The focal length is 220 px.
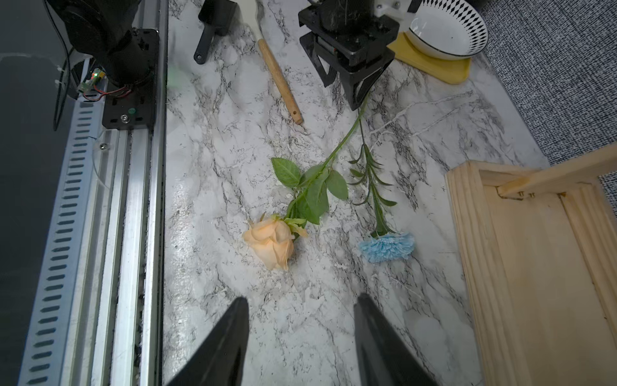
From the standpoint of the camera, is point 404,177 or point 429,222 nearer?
point 429,222

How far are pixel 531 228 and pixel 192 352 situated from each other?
0.551 metres

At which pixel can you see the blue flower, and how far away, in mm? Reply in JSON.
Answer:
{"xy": [387, 247], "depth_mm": 283}

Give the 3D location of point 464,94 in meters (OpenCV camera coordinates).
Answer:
(0.355, -0.189, 0.468)

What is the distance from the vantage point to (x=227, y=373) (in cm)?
7.7

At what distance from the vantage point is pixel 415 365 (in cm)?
6.0

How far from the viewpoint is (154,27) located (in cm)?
42.4

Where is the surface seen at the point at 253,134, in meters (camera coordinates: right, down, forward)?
(-0.082, -0.085, 0.371)

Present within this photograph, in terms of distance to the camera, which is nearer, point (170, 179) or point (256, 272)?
point (256, 272)

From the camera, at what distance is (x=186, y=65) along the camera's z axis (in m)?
0.402

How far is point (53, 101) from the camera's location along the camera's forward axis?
1.108 feet

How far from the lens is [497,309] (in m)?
0.281

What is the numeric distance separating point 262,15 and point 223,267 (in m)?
0.488

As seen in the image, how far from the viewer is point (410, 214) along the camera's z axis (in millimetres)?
357

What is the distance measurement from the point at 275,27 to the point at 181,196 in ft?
1.263

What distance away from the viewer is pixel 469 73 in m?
0.492

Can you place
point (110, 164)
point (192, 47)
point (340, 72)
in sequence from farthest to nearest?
point (192, 47) → point (110, 164) → point (340, 72)

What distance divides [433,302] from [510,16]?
2.057 feet
